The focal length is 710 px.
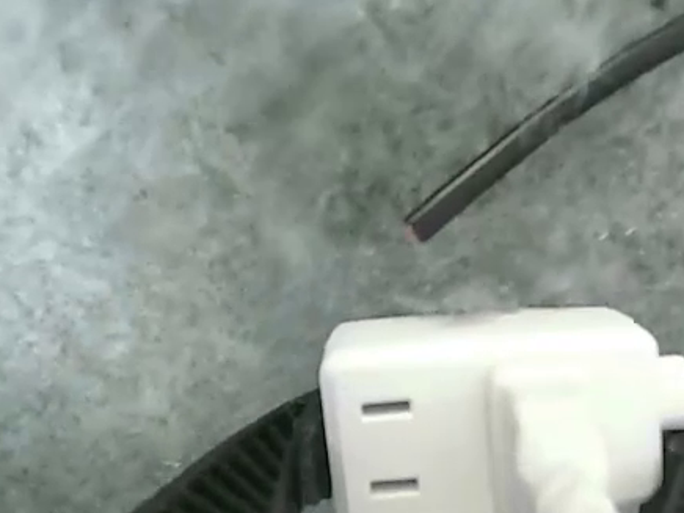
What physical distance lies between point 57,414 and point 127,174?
45 mm

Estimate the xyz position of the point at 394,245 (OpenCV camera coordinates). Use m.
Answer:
(0.008, -0.002, 0.111)

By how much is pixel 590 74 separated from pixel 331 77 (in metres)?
0.038

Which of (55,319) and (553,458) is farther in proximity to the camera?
(55,319)

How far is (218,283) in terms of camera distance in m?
0.116

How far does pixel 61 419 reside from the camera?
12.6cm

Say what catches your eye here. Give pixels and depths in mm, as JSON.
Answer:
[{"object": "white plug", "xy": [579, 438], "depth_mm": 91}, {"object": "white socket block", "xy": [414, 422], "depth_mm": 102}]

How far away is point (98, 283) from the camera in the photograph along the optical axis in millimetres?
118

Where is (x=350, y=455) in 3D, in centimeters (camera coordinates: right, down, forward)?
(0.1, 2.9, 10.4)

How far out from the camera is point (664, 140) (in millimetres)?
103

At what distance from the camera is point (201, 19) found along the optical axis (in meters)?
0.105

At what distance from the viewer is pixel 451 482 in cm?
10.3

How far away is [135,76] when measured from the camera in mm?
109

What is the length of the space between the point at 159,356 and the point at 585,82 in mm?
81

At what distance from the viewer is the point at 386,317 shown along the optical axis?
4.50 inches

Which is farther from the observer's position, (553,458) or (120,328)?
(120,328)
